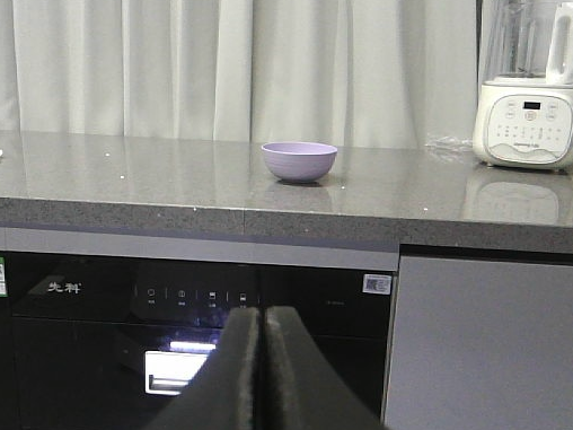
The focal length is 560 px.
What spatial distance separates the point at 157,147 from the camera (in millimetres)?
1283

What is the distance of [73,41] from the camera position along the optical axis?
1381 millimetres

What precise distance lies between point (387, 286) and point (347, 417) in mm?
777

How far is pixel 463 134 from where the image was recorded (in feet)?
4.596

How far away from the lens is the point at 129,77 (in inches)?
54.26

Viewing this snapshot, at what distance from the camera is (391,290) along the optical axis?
842 millimetres

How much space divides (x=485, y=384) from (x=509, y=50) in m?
0.687

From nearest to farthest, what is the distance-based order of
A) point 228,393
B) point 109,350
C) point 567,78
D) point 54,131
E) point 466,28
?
point 228,393
point 109,350
point 567,78
point 466,28
point 54,131

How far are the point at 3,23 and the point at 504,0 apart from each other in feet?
3.825

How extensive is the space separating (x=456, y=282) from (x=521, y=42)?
609mm

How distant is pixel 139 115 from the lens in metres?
1.412

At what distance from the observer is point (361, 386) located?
890mm

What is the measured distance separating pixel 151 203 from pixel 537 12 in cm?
88.3

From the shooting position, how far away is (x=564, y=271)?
0.812 m

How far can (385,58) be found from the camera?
4.438 ft

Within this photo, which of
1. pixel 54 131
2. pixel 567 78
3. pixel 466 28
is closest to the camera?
pixel 567 78

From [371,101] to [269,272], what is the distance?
2.291 ft

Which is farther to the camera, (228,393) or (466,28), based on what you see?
(466,28)

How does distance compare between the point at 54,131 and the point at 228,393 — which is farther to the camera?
the point at 54,131

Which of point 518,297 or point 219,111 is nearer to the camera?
point 518,297

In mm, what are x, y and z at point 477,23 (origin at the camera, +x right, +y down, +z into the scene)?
(441, -444, 1328)

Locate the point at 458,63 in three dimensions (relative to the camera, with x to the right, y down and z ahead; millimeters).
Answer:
(406, -359, 1358)

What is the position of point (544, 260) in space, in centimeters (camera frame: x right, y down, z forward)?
(36.2, 6.4, 81.7)
